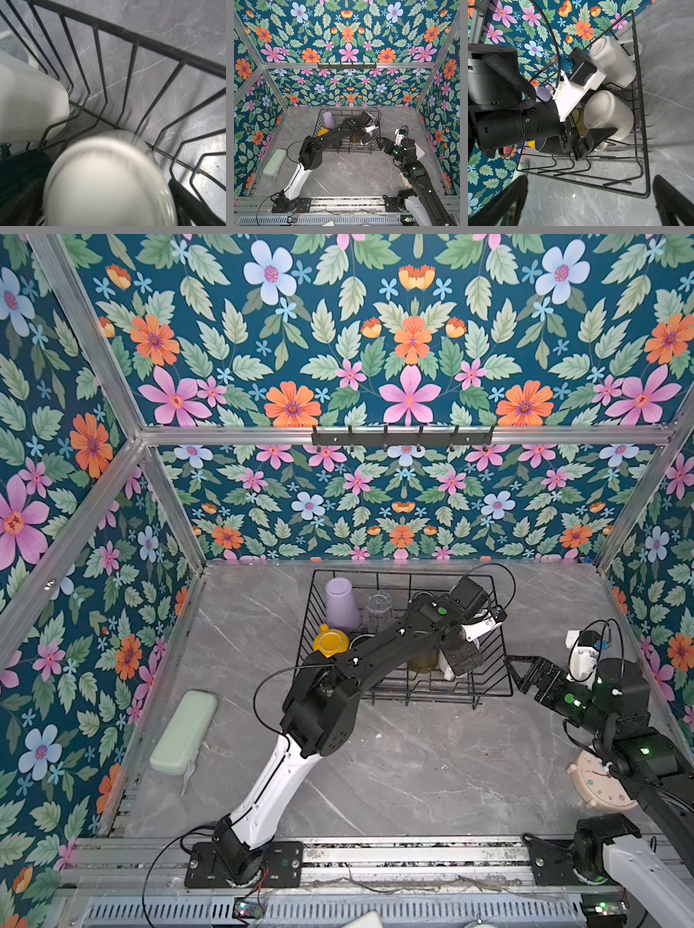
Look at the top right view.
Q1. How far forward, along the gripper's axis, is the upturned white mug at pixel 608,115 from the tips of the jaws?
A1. 142 mm

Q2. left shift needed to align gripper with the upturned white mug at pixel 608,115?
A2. no

